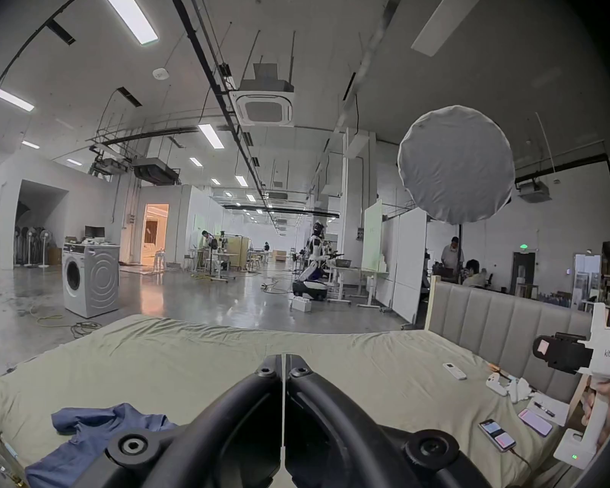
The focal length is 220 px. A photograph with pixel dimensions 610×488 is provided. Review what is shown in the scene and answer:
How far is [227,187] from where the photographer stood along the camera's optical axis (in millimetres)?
7561

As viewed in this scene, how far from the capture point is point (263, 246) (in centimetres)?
735.6

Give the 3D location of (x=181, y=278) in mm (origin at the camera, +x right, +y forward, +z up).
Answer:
(-3230, 4987, -875)

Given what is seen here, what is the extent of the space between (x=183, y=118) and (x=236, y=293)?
5.60m

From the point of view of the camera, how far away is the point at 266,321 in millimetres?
2708

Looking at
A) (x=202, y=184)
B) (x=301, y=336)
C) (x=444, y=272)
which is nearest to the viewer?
(x=301, y=336)

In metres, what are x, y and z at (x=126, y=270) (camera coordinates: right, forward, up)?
(-5.076, 4.732, -0.672)

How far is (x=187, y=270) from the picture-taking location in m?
6.26

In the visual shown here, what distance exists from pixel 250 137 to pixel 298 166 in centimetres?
220.2

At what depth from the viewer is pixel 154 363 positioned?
0.58m

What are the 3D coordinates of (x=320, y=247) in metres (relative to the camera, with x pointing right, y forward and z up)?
(0.321, 4.334, -0.078)

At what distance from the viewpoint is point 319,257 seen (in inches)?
168.77

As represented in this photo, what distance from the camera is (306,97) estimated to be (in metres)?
5.12

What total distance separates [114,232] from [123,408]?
781.8 centimetres

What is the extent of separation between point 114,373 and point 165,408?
0.873ft

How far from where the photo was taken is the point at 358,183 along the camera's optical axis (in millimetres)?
6463

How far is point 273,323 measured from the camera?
2662mm

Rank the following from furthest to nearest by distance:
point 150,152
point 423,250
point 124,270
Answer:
point 150,152 → point 124,270 → point 423,250

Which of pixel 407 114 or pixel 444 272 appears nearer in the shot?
pixel 444 272

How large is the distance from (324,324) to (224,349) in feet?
7.03

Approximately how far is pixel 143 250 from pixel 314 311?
20.512ft

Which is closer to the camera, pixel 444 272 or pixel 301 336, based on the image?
pixel 301 336

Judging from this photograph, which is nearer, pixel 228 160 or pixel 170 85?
pixel 170 85
